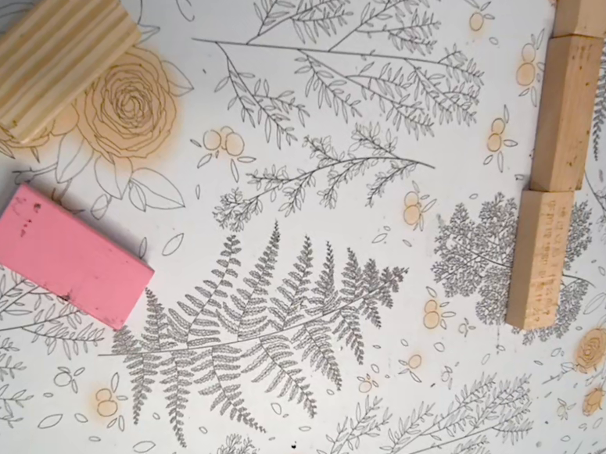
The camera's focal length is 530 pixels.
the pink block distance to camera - 20.5 centimeters
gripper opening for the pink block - 2.9 centimeters
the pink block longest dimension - 6.0 centimeters
